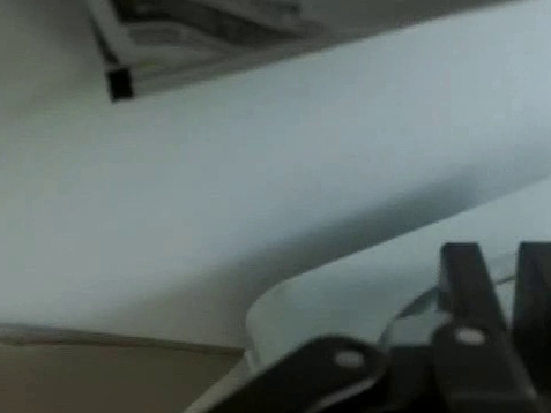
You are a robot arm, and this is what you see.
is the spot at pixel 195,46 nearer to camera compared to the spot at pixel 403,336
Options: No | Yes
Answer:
Yes
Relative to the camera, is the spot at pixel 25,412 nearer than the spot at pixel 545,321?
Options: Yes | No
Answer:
No
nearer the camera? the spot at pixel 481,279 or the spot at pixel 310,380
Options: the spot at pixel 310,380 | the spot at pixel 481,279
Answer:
the spot at pixel 310,380
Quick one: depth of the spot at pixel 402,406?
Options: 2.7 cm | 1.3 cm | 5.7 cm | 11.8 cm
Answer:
11.8 cm
